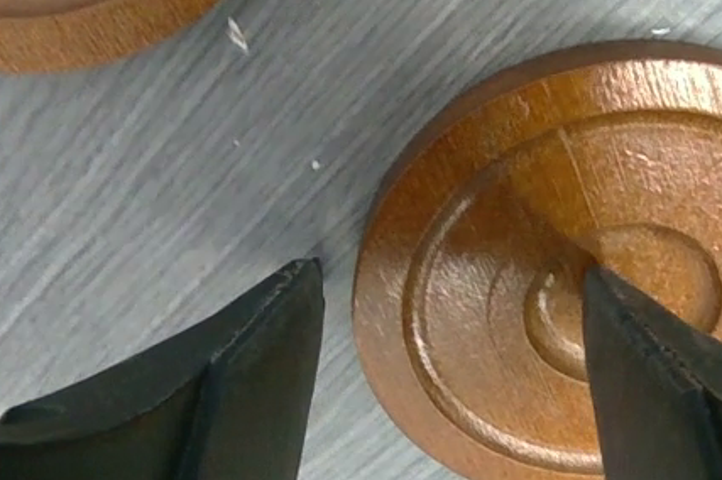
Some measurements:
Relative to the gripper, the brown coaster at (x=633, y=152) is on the right.
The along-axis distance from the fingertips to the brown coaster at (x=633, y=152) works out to 9 millimeters.
